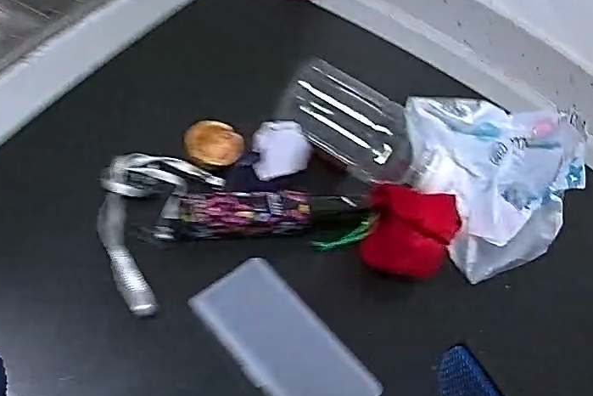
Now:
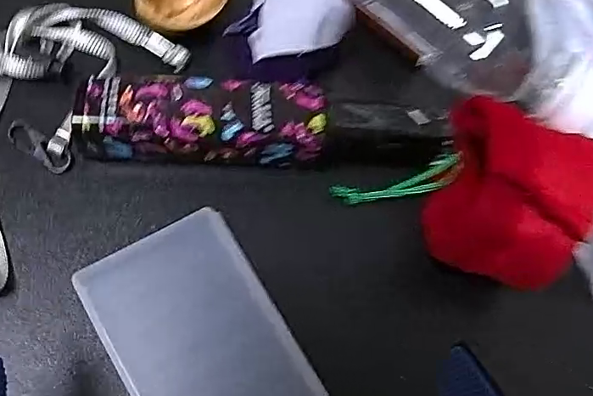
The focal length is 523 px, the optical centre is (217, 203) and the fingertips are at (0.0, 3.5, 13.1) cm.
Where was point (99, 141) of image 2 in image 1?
[190, 229]
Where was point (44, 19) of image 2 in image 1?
[132, 161]
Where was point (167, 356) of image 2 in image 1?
[253, 332]
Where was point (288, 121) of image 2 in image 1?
[288, 209]
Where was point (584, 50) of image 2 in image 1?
[440, 146]
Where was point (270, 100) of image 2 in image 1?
[279, 200]
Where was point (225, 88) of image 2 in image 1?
[254, 196]
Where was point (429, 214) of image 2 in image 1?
[368, 246]
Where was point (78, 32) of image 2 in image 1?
[157, 170]
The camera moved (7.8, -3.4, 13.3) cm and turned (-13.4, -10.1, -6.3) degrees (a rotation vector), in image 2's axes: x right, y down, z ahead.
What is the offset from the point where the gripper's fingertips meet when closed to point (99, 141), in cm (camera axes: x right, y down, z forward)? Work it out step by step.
Match in image 1: (190, 229)
Lens distortion: small
Corrected for the turn = (190, 229) rotated by (13.4, 10.1, 6.3) degrees = (287, 107)
Parallax in x = 287 - 99 = 188 px
Pixels from centre = 287 - 217 = 70 px
Depth = (focal length * move right - pixels from centre * move ahead) / parallax = (523 * 7.8 - 70 * 13.3) / 188 = (4079.4 - 931) / 188 = 3148.4 / 188 = 16.7 cm
Right of the camera = (x - centre x) * depth / focal length = (99 - 217) * 16.7 / 523 = -3.8 cm
Down from the camera = (y - centre y) * depth / focal length = (141 - 203) * 16.7 / 523 = -2.0 cm
From the fingertips = (right, down, depth) - fingertips = (-3.8, -2.0, 16.7) - (0.0, 3.5, 13.1) = (-3.8, -5.5, 3.6) cm
If I closed now, would that point be between the fingertips? no
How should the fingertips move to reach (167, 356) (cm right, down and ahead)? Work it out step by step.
Match in image 1: (253, 332)
Lens distortion: small
Corrected for the turn = (253, 332) rotated by (13.4, 10.1, 6.3) degrees = (338, 217)
Parallax in x = 338 - 167 = 171 px
Pixels from centre = 338 - 217 = 121 px
Depth = (focal length * move right - pixels from centre * move ahead) / parallax = (523 * 7.8 - 121 * 13.3) / 171 = (4079.4 - 1609.3) / 171 = 2470.1 / 171 = 14.4 cm
Right of the camera ~ -1.4 cm
Down from the camera ~ 4.4 cm
From the fingertips = (right, down, depth) - fingertips = (-1.4, 4.4, 14.4) - (0.0, 3.5, 13.1) = (-1.4, 0.9, 1.3) cm
If I closed now, would that point be between the fingertips? maybe
